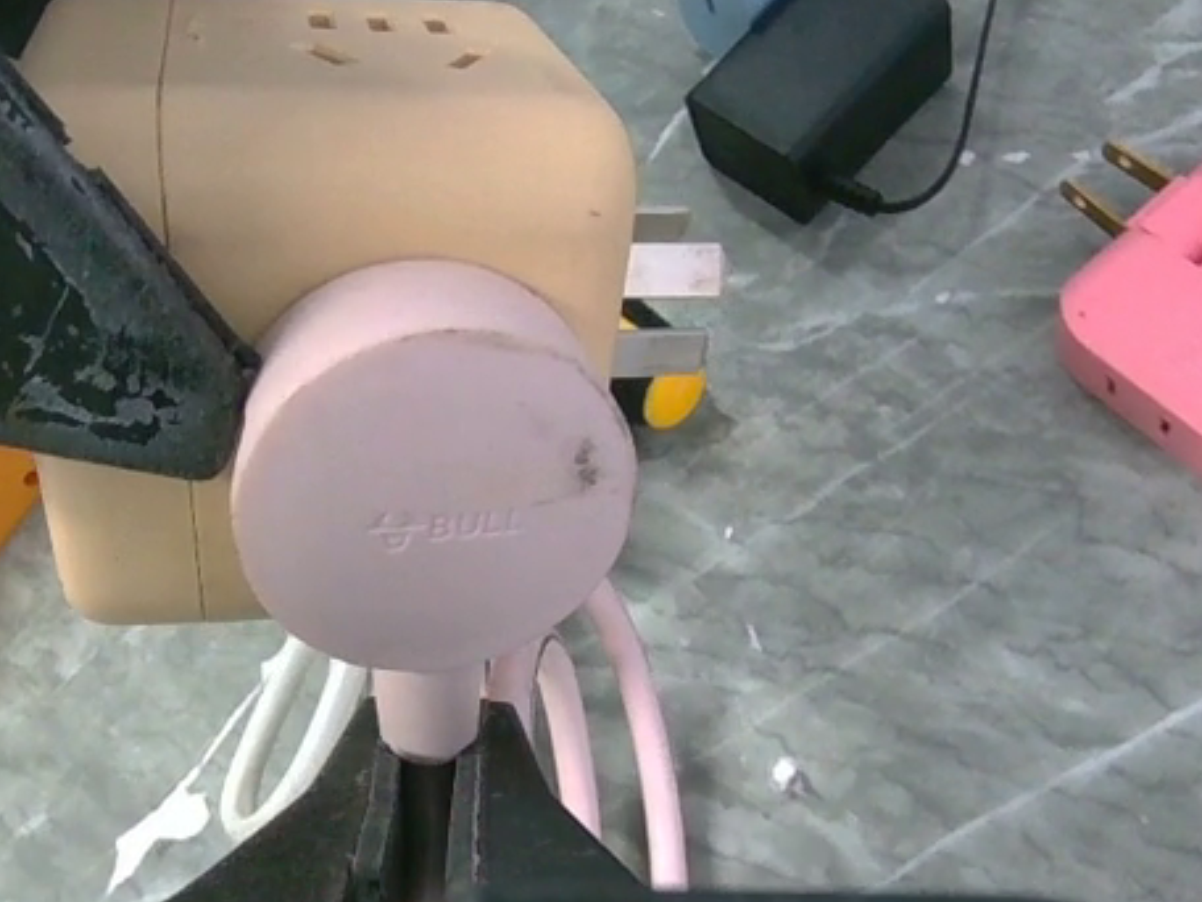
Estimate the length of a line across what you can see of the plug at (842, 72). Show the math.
Actual span ≈ 4.1 cm
Opposite edges: (756, 24), (915, 113)
Span in pixels = sqrt((915 - 756)^2 + (113 - 24)^2) = 182 px
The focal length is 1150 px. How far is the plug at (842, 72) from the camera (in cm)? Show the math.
Depth = focal length * actual span / span in pixels = 1150 * 4.1 / 182 = 25.9 cm
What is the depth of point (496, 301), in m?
0.097
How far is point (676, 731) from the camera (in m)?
0.243
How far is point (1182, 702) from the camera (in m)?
0.210
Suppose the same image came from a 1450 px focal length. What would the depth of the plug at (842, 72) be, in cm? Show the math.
Depth = focal length * actual span / span in pixels = 1450 * 4.1 / 182 = 32.7 cm
